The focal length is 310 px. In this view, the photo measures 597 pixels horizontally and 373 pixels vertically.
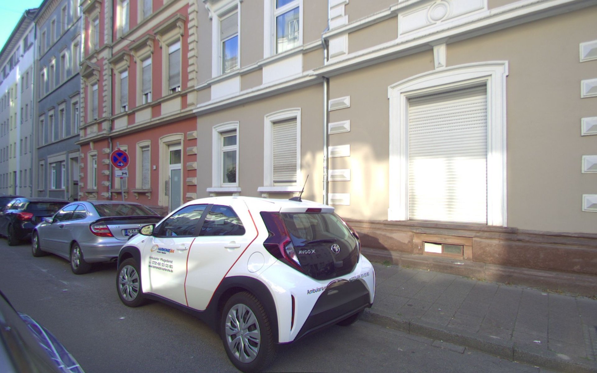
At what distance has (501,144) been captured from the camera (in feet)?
16.7

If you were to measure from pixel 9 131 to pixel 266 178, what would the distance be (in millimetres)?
35993

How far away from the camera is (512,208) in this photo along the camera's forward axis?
4980 mm

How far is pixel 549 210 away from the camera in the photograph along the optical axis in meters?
4.68

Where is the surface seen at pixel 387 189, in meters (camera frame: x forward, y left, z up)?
(6.31, -1.91, -0.08)

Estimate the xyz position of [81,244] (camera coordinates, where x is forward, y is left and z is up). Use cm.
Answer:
(578, 396, -107)

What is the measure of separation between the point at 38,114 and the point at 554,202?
32085 mm

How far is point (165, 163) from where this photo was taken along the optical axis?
12.4 m

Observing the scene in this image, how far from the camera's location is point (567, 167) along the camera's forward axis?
15.1 feet

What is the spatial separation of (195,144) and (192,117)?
0.96m

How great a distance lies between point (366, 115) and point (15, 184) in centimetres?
3668

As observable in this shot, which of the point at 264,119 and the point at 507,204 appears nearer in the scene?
the point at 507,204

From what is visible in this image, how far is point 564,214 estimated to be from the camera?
4588mm

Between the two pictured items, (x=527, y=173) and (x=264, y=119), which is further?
(x=264, y=119)

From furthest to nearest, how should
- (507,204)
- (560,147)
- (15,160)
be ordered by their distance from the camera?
(15,160), (507,204), (560,147)

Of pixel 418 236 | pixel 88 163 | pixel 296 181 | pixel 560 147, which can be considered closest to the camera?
pixel 560 147

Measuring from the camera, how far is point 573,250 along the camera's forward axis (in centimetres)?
441

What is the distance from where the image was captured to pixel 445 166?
589 centimetres

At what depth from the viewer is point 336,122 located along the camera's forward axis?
7.10 meters

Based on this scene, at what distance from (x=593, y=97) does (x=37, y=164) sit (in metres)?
31.9

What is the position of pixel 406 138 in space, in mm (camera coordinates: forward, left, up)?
(6143, -2228, 907)

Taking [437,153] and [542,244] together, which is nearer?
[542,244]

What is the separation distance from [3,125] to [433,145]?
43.8 metres
